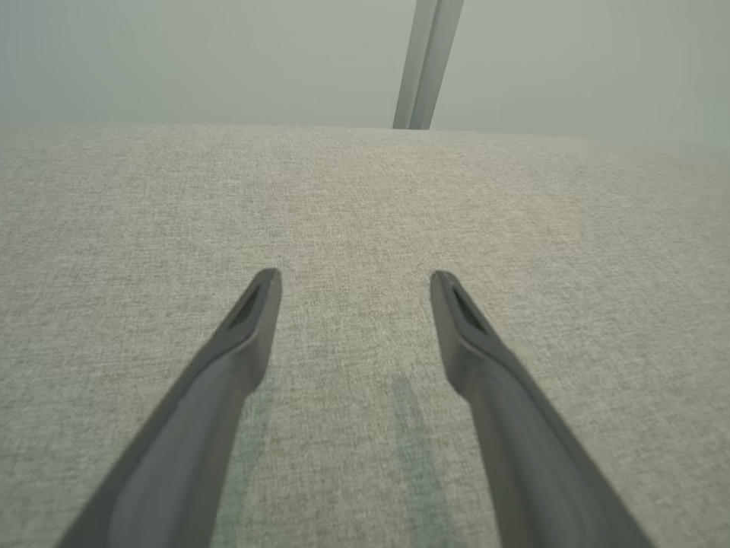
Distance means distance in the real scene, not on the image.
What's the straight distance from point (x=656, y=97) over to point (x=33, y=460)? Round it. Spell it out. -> Thirty-nine inches
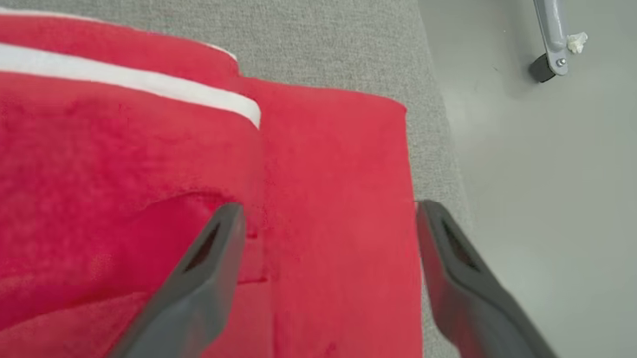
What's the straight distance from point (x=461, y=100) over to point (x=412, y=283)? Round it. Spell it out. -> Twenty-four inches
